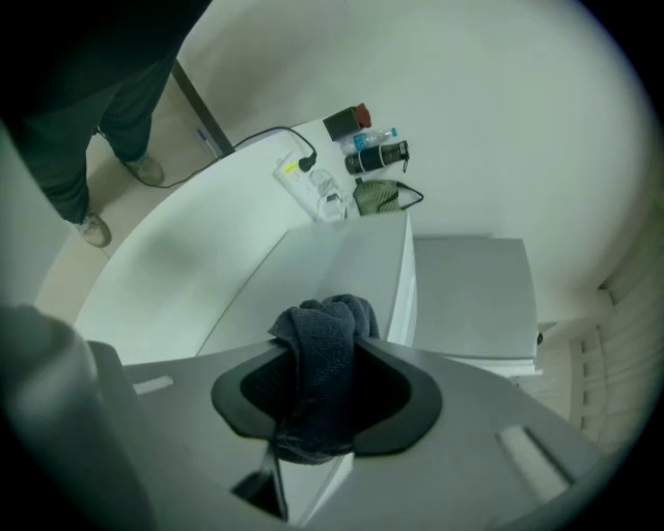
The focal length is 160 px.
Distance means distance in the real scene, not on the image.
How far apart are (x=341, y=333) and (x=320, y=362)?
0.021 metres

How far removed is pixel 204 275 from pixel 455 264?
2.575 ft

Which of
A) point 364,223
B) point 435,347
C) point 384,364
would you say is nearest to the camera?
point 384,364

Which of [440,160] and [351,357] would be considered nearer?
[351,357]

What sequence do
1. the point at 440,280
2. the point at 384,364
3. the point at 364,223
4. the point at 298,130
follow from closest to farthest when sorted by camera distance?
the point at 384,364 < the point at 364,223 < the point at 298,130 < the point at 440,280

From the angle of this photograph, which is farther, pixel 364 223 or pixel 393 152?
pixel 393 152

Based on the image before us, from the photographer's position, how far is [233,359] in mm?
62

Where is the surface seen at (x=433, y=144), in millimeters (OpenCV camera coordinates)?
(379, -438, 447)

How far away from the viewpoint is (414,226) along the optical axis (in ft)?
2.449

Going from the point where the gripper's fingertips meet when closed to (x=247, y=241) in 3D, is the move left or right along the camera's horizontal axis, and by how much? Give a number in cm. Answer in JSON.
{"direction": "left", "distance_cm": 14.9}

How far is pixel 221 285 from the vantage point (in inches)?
8.95

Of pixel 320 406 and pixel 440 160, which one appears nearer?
pixel 320 406

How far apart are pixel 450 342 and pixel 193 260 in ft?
2.355

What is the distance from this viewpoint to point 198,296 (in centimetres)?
19.7

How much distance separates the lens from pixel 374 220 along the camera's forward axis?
0.720ft

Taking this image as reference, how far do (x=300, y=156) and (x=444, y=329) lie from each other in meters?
0.700

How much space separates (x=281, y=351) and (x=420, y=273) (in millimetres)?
666

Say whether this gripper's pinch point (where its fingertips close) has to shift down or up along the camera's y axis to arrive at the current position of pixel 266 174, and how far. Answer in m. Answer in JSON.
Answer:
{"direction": "up", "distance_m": 0.234}

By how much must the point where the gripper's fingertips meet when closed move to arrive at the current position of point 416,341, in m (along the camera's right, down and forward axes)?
(0.309, 0.236, 0.379)

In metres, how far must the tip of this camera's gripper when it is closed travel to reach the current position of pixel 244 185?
0.290

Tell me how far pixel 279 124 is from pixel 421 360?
911mm

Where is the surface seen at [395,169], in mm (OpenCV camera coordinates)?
(269, -388, 582)

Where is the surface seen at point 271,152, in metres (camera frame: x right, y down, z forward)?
(-0.135, -0.240, 0.295)

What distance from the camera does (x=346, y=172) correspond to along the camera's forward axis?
594 millimetres

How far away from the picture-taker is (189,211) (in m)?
0.183

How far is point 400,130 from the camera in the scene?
0.457 meters

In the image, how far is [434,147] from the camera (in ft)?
1.491
